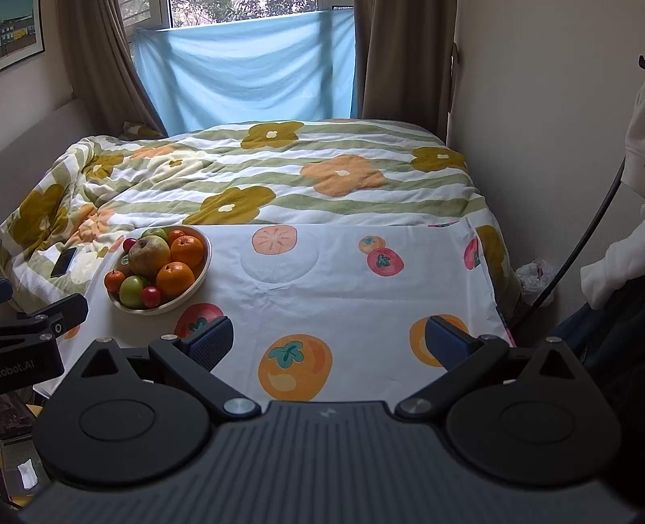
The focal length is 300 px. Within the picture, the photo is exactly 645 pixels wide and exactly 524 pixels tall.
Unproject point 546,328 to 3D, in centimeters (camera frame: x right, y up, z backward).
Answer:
(71.7, -26.4, -76.2)

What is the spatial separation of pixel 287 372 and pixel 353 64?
163.7 cm

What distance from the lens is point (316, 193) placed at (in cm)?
94.2

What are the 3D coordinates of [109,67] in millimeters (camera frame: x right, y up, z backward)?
(-1278, 1062, -1172)

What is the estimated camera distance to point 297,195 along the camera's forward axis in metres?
0.935

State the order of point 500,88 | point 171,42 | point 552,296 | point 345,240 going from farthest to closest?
point 171,42 > point 500,88 > point 552,296 > point 345,240

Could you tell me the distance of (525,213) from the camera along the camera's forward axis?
0.893 meters

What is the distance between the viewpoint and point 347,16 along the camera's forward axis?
1.259 meters

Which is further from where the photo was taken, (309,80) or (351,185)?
(309,80)

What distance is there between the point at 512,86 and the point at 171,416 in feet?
4.044

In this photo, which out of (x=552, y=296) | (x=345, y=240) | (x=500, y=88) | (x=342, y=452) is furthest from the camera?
(x=500, y=88)

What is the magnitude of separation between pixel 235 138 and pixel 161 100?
0.740 meters

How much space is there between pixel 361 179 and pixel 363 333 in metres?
0.714

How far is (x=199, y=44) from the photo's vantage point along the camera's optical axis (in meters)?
1.298

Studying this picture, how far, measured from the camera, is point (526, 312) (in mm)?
661

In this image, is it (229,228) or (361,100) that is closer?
(229,228)

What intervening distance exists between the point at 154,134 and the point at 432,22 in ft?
5.568

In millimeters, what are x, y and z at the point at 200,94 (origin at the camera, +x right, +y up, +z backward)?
(-743, 907, -1506)

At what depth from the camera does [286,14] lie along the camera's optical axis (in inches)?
49.61

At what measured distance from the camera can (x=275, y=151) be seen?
117.8 cm

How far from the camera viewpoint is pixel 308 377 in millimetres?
344

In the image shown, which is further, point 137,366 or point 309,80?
point 309,80

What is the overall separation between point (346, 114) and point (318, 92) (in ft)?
0.707
